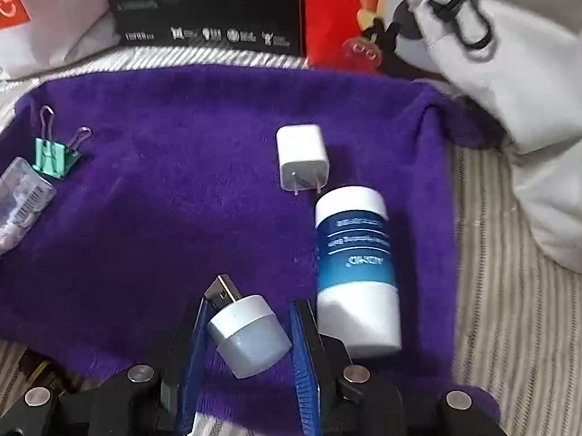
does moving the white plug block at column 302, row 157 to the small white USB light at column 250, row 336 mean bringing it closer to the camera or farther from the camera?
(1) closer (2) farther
1
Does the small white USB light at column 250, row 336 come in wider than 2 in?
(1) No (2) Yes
1
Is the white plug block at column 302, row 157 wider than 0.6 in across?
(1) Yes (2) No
1
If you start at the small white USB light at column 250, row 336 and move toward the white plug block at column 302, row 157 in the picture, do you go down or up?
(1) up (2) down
1
